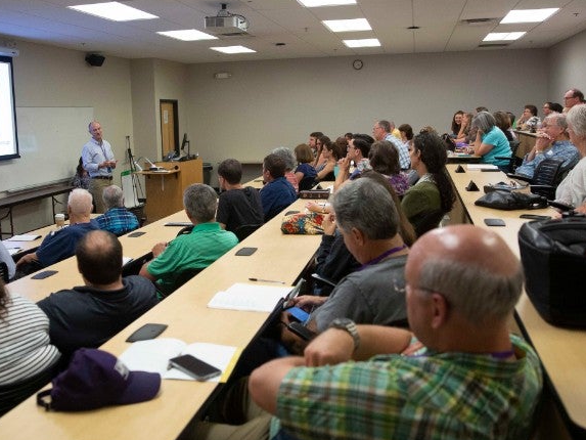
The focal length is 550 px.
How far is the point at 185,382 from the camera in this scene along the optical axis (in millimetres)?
1705

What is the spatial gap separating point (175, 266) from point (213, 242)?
290 mm

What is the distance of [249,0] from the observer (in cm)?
571

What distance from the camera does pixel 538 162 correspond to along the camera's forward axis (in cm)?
512

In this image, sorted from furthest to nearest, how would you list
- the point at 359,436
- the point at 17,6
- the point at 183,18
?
1. the point at 183,18
2. the point at 17,6
3. the point at 359,436

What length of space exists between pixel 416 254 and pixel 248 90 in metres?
12.1

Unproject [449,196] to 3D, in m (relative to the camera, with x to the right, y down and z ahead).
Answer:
(1.05, -0.16, 3.80)

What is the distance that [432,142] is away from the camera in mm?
3866

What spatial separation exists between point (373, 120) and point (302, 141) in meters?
1.67

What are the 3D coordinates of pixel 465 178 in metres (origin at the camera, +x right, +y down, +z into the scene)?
(1.69, -0.41, 5.55)

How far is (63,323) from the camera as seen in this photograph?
2.14 m

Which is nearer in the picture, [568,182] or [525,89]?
[568,182]

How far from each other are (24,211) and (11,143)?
3.56 ft

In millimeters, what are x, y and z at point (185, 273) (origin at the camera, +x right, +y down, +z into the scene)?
(-622, 309, 3150)

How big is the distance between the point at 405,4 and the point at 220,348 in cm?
544

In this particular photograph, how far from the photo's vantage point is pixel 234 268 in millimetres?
2973

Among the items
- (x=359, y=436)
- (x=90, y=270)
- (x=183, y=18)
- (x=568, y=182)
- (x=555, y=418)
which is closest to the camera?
(x=359, y=436)

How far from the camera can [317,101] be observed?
12593mm

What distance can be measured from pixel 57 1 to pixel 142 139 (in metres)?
5.99

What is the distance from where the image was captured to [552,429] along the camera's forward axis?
69.0 inches

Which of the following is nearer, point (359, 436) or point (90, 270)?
point (359, 436)

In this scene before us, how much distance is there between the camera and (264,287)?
2.64 metres

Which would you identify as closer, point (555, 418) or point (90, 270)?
point (555, 418)
